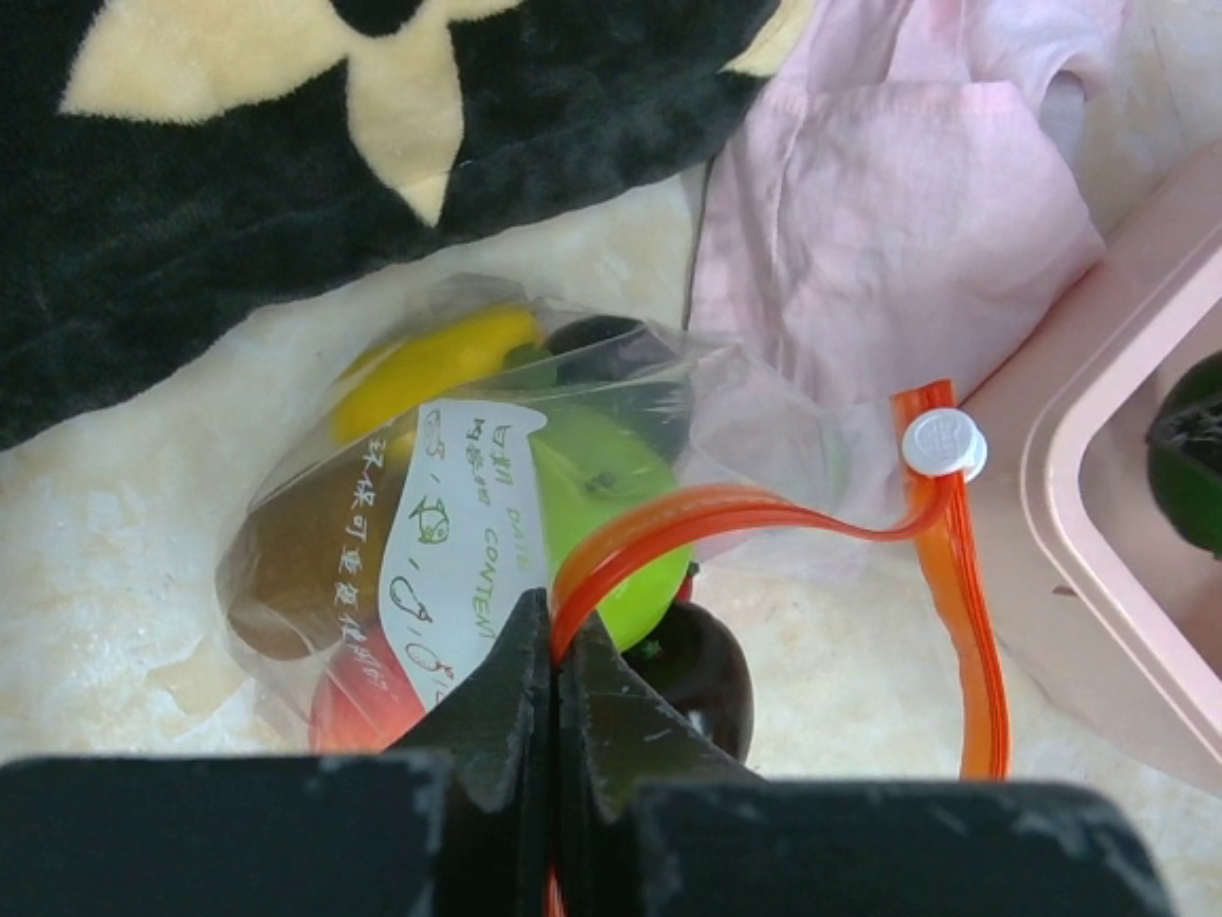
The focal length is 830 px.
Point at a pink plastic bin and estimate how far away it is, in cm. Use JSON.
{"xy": [1106, 604], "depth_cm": 24.7}
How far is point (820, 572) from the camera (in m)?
0.374
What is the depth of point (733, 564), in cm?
37.7
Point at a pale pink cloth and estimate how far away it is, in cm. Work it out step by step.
Position in the image: (899, 227)
Endpoints: (712, 176), (1088, 213)
Size in the image = sqrt((1088 - 712)^2 + (213 - 176)^2) = 378 px
True size ≈ 14.8 cm
Distance from the camera = focal length * true size / size in the image = 830 * 14.8 / 378 = 32.5 cm
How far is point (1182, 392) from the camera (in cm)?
32.6
